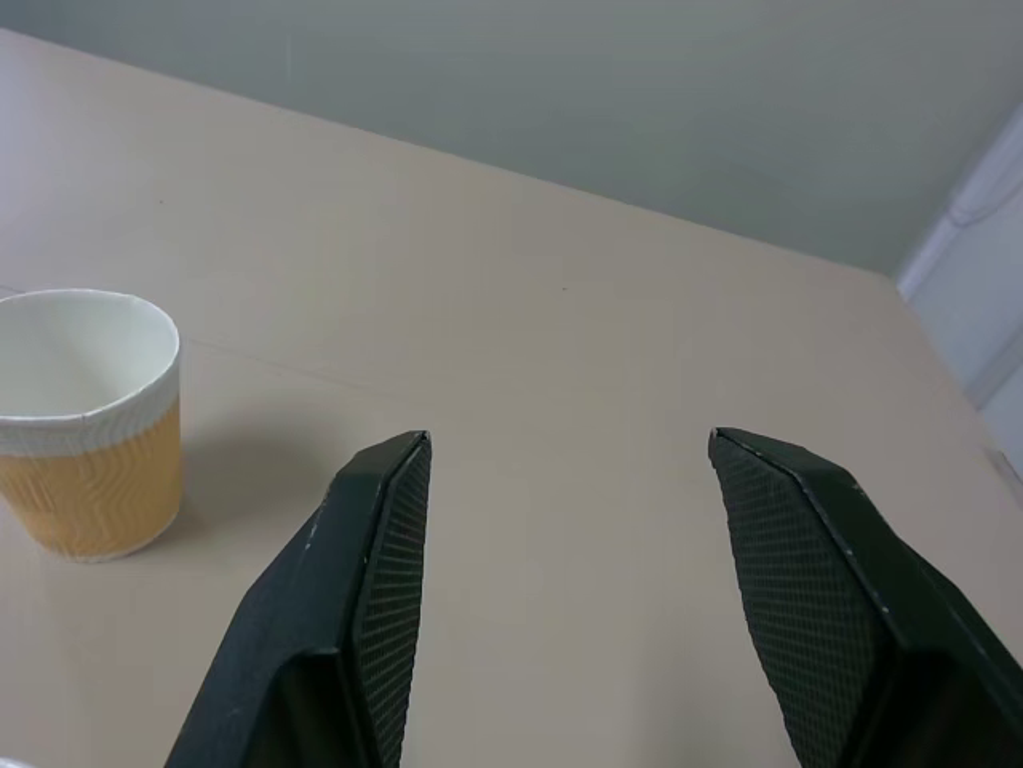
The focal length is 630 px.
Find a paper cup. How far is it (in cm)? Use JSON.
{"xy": [90, 431], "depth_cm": 20.5}
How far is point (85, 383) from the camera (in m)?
0.244
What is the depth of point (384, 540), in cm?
7.0
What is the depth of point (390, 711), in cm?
7.0
